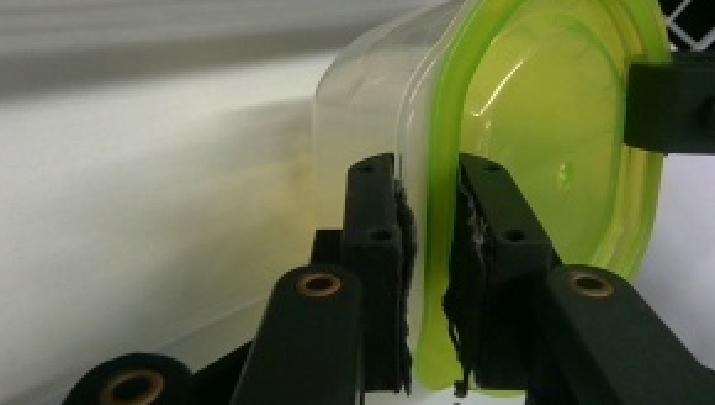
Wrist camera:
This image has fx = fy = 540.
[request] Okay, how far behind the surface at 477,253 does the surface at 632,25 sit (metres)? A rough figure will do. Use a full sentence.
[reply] The distance from the camera to the surface at 632,25 exceeds that to the surface at 477,253 by 0.06 m.
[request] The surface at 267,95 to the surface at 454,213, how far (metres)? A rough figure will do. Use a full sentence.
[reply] The real-world distance between the surface at 267,95 and the surface at 454,213 is approximately 0.11 m.
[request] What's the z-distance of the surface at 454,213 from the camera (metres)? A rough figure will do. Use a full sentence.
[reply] The picture puts the surface at 454,213 at a depth of 0.10 m.
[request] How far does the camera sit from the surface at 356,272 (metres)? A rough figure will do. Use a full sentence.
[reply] From where the picture was taken, the surface at 356,272 is about 0.08 m away.
